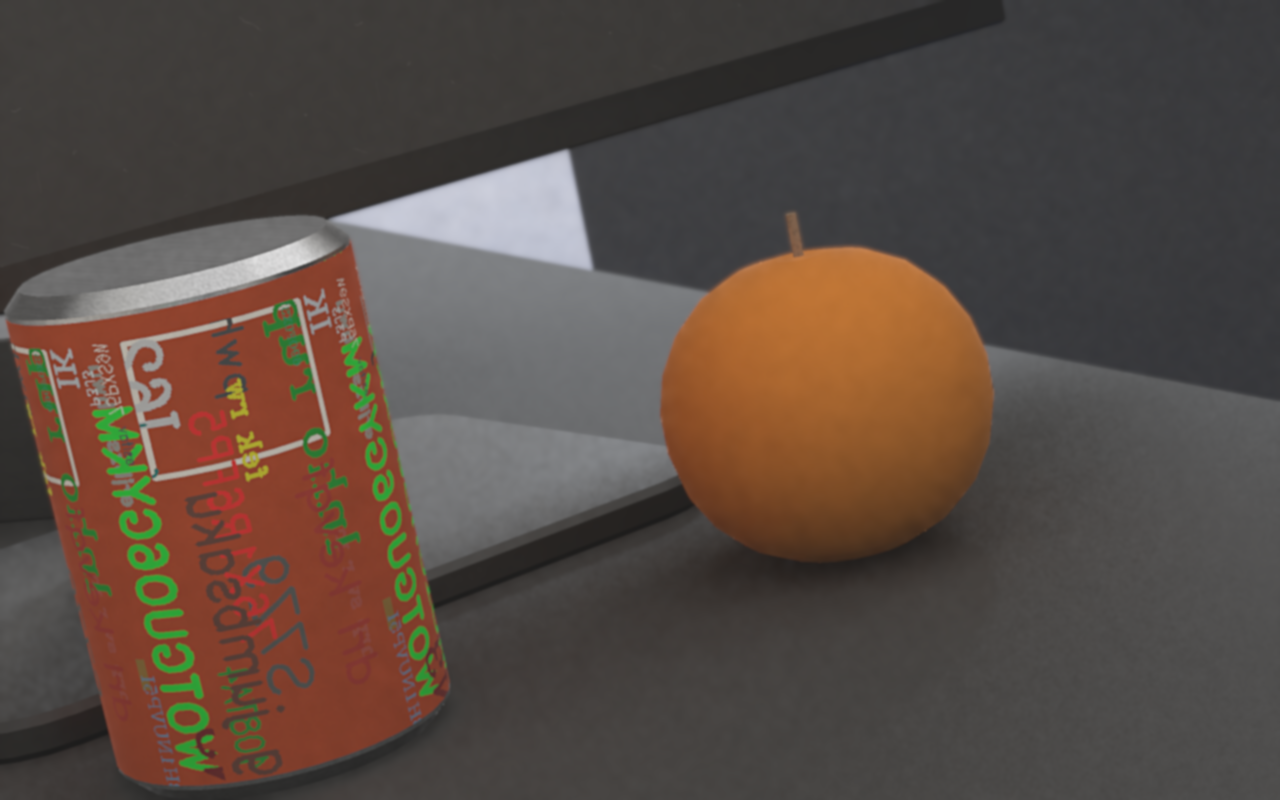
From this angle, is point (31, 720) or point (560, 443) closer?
point (31, 720)

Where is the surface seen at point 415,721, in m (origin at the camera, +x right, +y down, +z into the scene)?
(-0.048, 0.068, 0.612)

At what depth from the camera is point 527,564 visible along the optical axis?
0.724 meters

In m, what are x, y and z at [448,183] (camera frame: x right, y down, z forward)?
(-0.053, -0.060, 0.798)

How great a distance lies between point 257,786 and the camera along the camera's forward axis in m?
0.598

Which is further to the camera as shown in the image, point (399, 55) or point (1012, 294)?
point (1012, 294)

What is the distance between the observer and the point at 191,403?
1.901 feet

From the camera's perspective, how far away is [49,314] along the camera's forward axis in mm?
584

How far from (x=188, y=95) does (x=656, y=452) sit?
15.6 cm

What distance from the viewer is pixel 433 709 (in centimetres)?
61.8

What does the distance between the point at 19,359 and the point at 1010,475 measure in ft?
0.844

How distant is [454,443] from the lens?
0.839 metres

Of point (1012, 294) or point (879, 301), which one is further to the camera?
point (1012, 294)

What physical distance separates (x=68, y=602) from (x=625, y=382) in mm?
232

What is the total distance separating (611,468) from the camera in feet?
2.536

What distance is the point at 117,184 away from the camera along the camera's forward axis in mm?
741

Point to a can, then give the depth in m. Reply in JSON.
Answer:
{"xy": [231, 506], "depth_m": 0.585}

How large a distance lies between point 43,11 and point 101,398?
179mm
